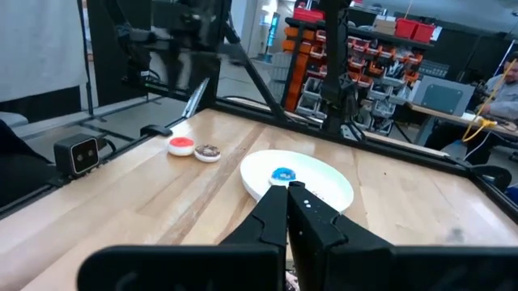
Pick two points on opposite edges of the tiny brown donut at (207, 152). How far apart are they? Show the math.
Actual size: about 4.9 cm
Opposite edges: (193, 153), (220, 153)
Size in the image = 220 - 193 = 27 px
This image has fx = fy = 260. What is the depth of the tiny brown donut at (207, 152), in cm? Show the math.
Depth = focal length * actual size / size in the image = 260 * 4.9 / 27 = 47.2 cm
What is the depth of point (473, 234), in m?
0.44
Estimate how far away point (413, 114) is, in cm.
219.0
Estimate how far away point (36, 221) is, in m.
0.29
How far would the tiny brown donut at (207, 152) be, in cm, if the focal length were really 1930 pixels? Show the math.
Depth = focal length * actual size / size in the image = 1930 * 4.9 / 27 = 350.3 cm
